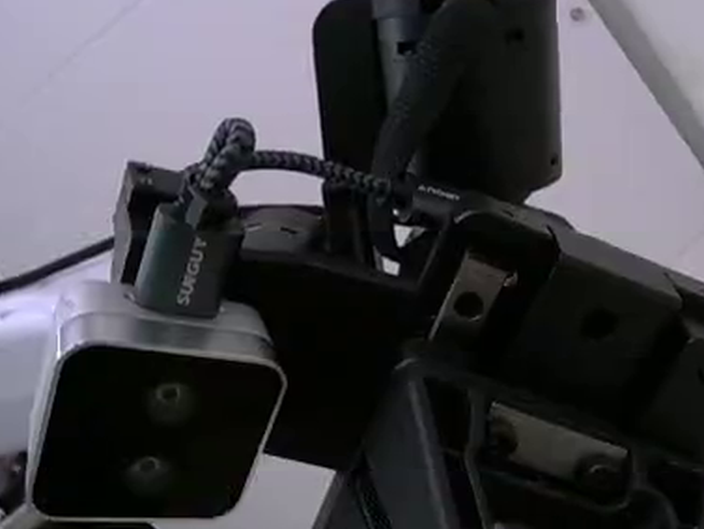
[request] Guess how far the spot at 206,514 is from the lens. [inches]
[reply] 6.0
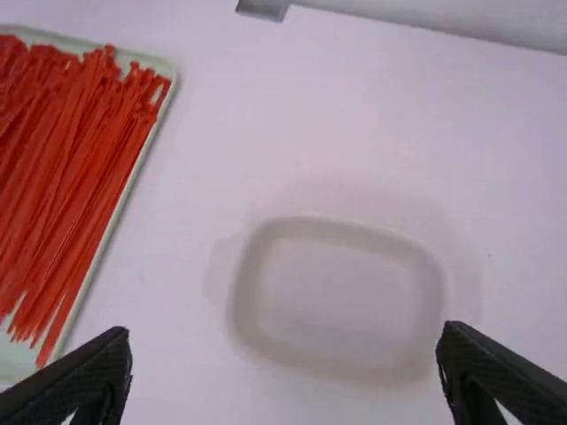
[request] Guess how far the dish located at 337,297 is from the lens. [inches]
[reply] 13.3
